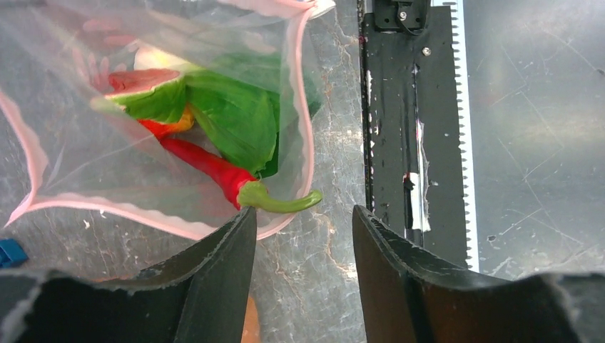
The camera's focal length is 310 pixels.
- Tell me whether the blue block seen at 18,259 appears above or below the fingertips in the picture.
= below
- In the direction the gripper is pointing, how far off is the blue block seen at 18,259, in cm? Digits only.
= 7.4
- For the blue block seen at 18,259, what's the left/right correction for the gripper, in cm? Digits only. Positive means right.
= -34.2
